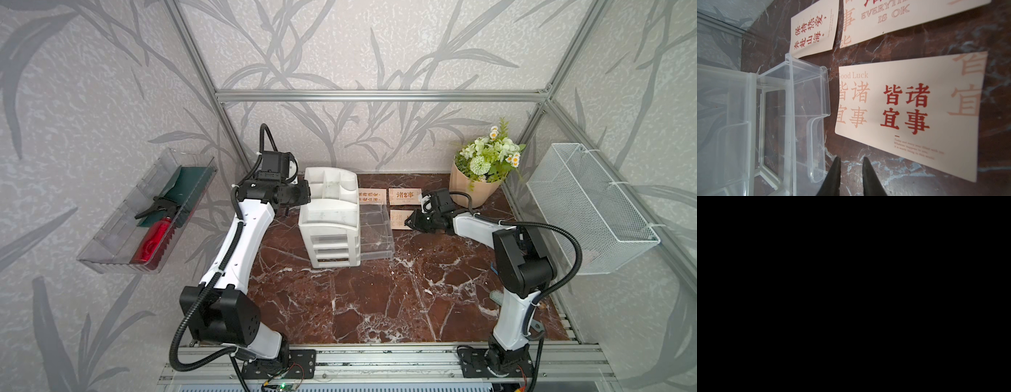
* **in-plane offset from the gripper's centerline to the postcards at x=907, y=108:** right by 6 cm and up by 3 cm
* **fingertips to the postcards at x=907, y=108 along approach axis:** 4 cm
